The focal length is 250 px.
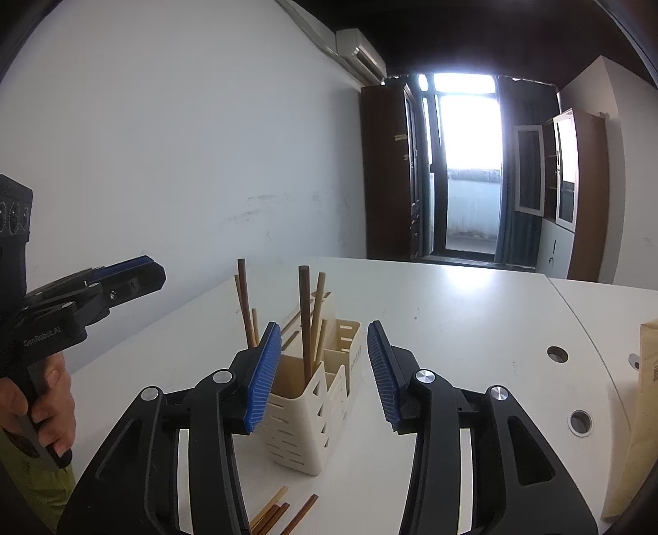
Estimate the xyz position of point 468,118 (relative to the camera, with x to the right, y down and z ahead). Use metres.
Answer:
(1.686, -1.850, 2.322)

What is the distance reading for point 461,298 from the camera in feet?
2.08

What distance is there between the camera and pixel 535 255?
217.8cm

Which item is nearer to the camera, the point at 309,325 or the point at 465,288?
the point at 309,325

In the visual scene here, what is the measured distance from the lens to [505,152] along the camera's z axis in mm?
2121

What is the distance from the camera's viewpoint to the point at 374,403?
1.164 feet

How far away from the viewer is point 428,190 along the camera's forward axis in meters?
2.82

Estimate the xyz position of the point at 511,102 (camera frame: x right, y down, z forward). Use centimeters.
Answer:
(208.1, -192.0, 182.7)

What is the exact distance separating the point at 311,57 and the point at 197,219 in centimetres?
135.7

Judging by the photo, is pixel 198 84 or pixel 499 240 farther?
pixel 499 240

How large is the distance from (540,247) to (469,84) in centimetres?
212.0

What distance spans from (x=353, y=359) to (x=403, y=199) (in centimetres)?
203.4

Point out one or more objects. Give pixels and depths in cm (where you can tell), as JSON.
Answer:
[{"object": "tan paper envelope", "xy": [642, 411]}, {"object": "white table", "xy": [472, 304], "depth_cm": 59.4}, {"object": "cream slotted utensil holder", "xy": [300, 427], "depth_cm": 20.1}]

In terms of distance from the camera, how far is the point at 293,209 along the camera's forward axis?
1.34 metres

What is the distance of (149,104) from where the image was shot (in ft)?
1.73

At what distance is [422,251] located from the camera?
3.03 m

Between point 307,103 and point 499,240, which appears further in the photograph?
point 499,240

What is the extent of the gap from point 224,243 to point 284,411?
0.88 metres
